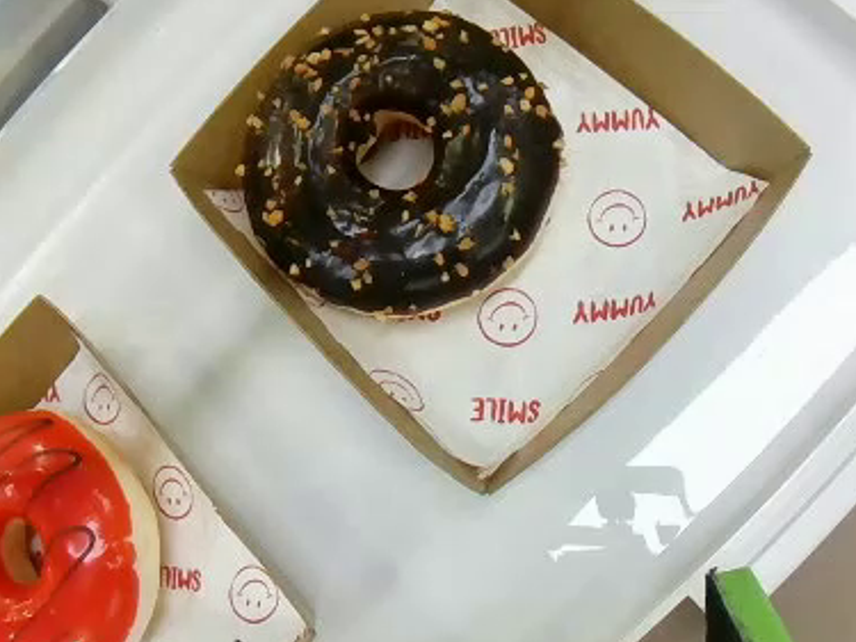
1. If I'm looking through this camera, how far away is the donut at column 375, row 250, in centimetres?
22.4 centimetres.
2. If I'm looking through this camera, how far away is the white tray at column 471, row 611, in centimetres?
23.4 centimetres.
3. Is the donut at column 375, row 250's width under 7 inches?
Yes.
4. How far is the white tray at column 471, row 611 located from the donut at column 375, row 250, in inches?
4.2 inches.
